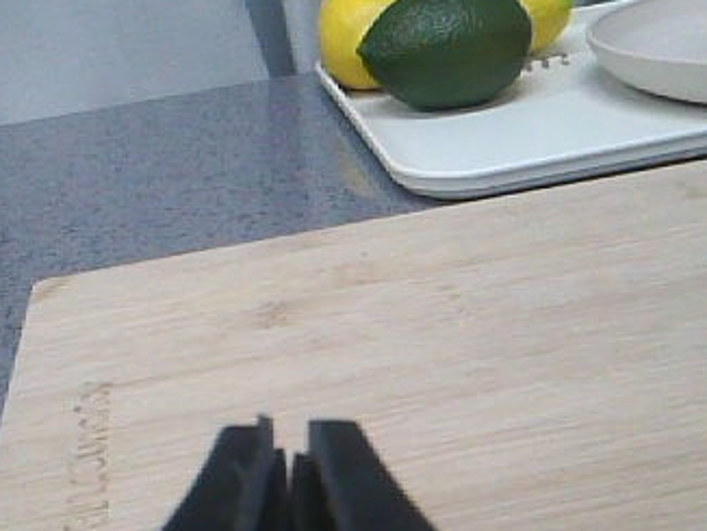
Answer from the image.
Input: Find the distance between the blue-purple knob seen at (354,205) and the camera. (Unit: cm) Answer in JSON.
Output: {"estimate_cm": null}
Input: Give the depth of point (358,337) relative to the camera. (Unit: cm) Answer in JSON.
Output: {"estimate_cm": 30.8}
